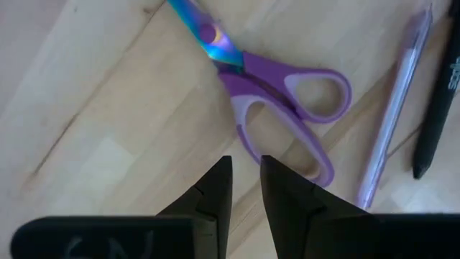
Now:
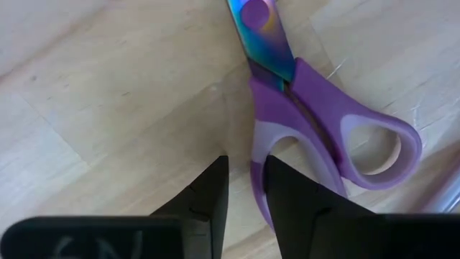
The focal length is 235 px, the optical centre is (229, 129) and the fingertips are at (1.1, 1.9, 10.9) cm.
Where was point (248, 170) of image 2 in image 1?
[237, 135]
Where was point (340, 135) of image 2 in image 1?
[287, 90]
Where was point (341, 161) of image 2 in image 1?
[296, 108]
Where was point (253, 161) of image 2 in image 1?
[237, 125]
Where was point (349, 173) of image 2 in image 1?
[304, 114]
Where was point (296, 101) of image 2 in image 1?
[251, 78]
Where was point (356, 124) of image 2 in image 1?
[297, 81]
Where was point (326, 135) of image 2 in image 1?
[279, 94]
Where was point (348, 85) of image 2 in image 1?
[285, 57]
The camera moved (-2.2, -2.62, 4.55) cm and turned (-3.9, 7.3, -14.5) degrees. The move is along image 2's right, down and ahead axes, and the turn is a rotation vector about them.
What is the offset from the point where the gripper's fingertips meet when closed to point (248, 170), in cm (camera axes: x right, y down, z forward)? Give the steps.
Same point in image 1: (237, 135)
Lens distortion: small
Without the rotation = (237, 135) rotated by (3.9, -7.3, 14.5) degrees = (208, 117)
Disparity in y = 117 - 170 = -53 px
Pixels from centre = 117 - 129 = -12 px
Depth = (focal length * move down - pixels from centre * move ahead) / disparity = (235 * (-2.62) - (-12) * 4.55) / (-53) = (-615.7 - (-54.6)) / (-53) = -561.1 / (-53) = 10.6 cm
Right of the camera = (x - centre x) * depth / focal length = (248 - 229) * 10.6 / 235 = 0.9 cm
Down from the camera = (y - centre y) * depth / focal length = (170 - 129) * 10.6 / 235 = 1.8 cm
From the fingertips = (right, down, depth) - fingertips = (0.9, 1.8, 10.6) - (1.1, 1.9, 10.9) = (-0.2, -0.1, -0.3) cm
Between the fingers? yes
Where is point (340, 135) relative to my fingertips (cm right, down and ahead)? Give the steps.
Same point in image 1: (287, 90)
Lens distortion: small
Without the rotation = (287, 90) rotated by (3.9, -7.3, 14.5) degrees = (267, 87)
Disparity in x = 267 - 340 = -73 px
Pixels from centre = 267 - 229 = 38 px
Depth = (focal length * move right - pixels from centre * move ahead) / disparity = (235 * (-2.2) - 38 * 4.55) / (-73) = (-517 - 172.9) / (-73) = -689.9 / (-73) = 9.5 cm
Right of the camera = (x - centre x) * depth / focal length = (340 - 229) * 9.5 / 235 = 4.5 cm
Down from the camera = (y - centre y) * depth / focal length = (135 - 129) * 9.5 / 235 = 0.2 cm
From the fingertips = (right, down, depth) - fingertips = (4.5, 0.2, 9.5) - (1.1, 1.9, 10.9) = (3.4, -1.7, -1.4) cm
Between the fingers? no
